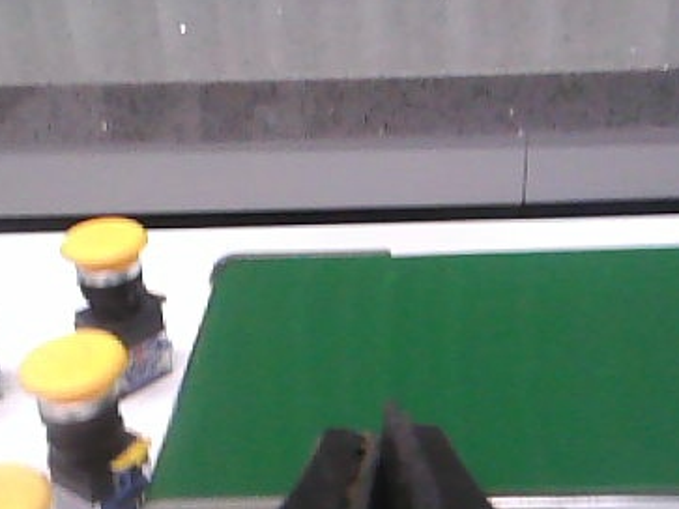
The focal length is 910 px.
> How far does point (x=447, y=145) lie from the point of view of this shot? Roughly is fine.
about 0.56m
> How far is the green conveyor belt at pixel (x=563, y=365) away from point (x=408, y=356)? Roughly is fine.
about 0.06m
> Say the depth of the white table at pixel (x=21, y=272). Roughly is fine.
about 0.56m
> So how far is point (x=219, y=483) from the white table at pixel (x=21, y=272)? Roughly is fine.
about 0.32m
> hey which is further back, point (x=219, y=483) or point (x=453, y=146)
point (x=453, y=146)
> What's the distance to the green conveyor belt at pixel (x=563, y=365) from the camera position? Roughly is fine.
about 0.33m
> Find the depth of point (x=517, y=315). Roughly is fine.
about 0.36m
